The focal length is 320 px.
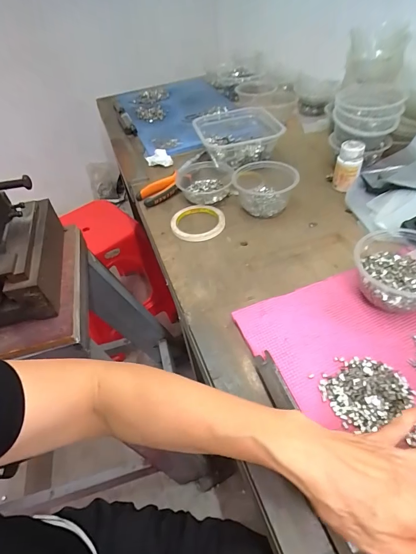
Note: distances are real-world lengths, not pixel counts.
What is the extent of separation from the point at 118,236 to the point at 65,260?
467mm

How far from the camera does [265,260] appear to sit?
0.512 m

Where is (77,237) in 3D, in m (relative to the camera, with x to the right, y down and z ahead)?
(-0.269, -0.082, 0.662)

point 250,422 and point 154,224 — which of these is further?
point 154,224

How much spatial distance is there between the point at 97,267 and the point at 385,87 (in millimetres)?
733

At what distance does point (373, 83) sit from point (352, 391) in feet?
2.113

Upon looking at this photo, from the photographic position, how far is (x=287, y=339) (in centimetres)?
39.8

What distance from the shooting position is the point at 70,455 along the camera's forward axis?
1072mm

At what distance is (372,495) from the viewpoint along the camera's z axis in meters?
0.228

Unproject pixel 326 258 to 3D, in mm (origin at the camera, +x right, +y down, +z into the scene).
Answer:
(187, -29, 507)

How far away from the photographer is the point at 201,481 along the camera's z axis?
0.909 meters

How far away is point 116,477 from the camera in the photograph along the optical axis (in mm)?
801

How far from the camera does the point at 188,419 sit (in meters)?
0.274

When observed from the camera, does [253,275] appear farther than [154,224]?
No

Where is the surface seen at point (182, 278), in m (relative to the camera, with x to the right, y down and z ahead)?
(-0.040, 0.002, 0.502)

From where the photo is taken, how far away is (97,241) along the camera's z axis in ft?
3.493

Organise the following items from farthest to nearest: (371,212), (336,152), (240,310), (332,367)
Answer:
(336,152)
(371,212)
(240,310)
(332,367)

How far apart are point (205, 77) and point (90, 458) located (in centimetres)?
136.4

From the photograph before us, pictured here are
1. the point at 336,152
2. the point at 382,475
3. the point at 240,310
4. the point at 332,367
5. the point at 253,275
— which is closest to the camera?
the point at 382,475

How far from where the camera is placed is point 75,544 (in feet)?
1.197

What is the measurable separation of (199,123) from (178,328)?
80.3 cm

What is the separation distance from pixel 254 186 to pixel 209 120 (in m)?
0.257

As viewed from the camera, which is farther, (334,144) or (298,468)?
(334,144)
